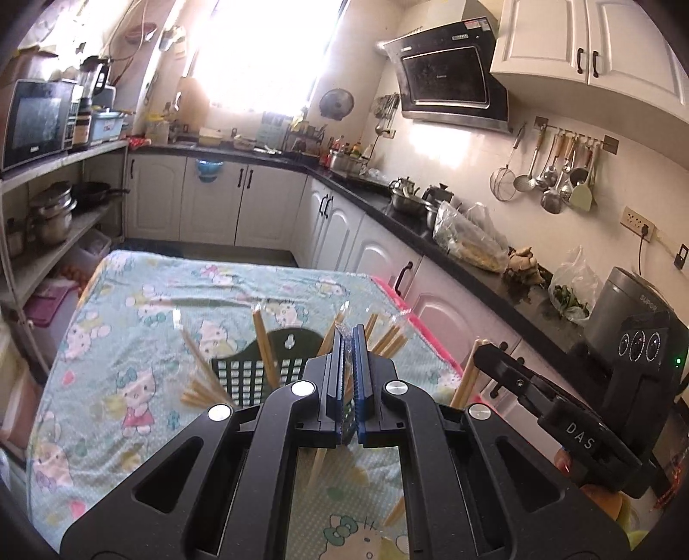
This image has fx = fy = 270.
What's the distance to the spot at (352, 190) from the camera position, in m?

1.178 m

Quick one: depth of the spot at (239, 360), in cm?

26.1 cm

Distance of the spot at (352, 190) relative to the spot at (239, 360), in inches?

41.2 in

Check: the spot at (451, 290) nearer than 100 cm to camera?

yes

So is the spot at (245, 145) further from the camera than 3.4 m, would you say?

no

